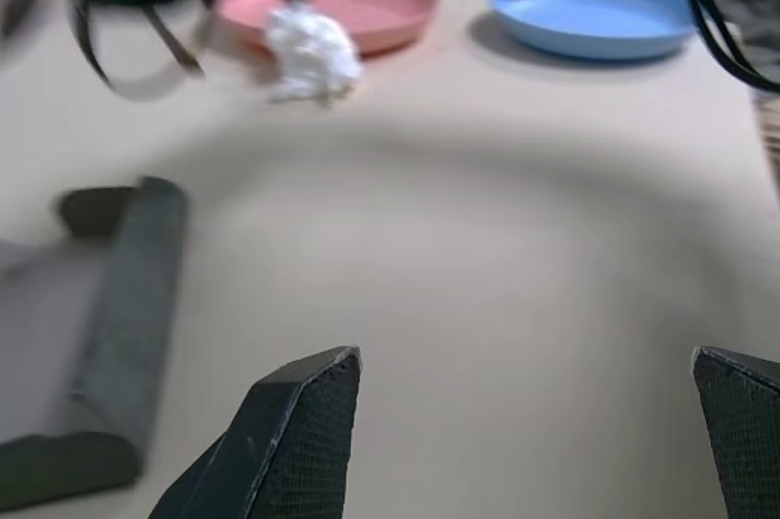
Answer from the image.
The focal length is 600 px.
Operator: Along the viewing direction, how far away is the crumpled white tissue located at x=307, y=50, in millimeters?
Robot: 401 millimeters
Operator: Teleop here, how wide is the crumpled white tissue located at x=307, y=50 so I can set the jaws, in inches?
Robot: 2.4 inches
